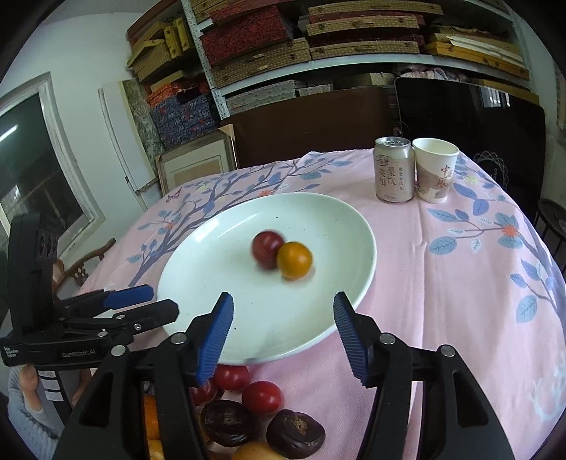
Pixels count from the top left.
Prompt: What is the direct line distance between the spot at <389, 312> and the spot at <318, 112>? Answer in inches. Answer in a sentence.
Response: Measured point to point, the spot at <389, 312> and the spot at <318, 112> are 39.8 in apart.

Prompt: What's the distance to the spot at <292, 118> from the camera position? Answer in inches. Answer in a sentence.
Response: From the lens, the spot at <292, 118> is about 38.0 in away.

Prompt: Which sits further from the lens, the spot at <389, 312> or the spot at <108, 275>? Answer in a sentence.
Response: Looking at the spot at <108, 275> and the spot at <389, 312>, the one further back is the spot at <108, 275>.

